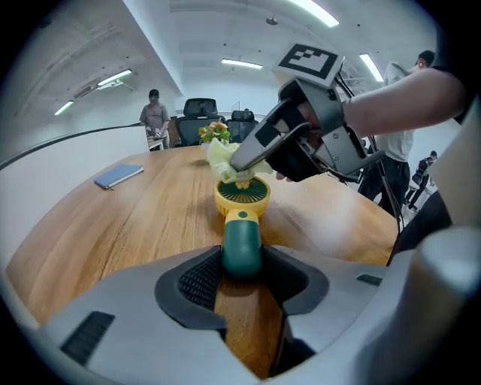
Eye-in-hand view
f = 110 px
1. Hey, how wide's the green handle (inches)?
Maybe 1.3 inches.
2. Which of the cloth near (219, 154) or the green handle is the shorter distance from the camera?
I'd say the green handle.
